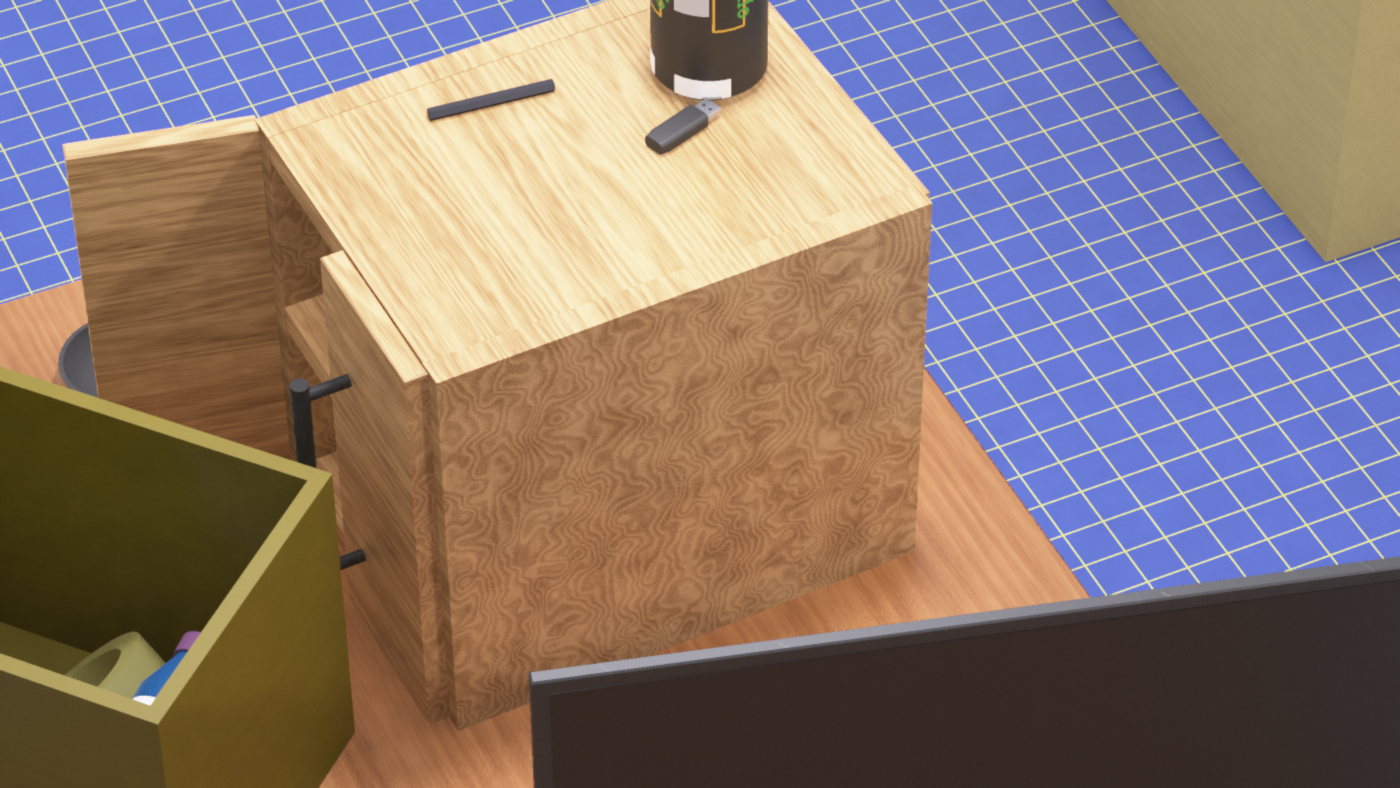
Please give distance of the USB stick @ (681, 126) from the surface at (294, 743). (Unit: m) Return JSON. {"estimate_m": 0.42}
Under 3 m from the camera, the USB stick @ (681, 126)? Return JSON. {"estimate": true}
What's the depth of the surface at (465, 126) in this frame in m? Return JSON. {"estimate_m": 2.47}
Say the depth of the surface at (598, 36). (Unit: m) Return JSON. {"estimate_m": 2.53}
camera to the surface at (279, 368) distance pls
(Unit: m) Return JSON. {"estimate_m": 2.61}
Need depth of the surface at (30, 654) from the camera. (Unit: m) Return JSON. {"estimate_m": 2.57}
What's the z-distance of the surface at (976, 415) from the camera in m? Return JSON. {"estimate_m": 3.94}
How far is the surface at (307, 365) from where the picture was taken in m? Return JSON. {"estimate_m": 2.60}
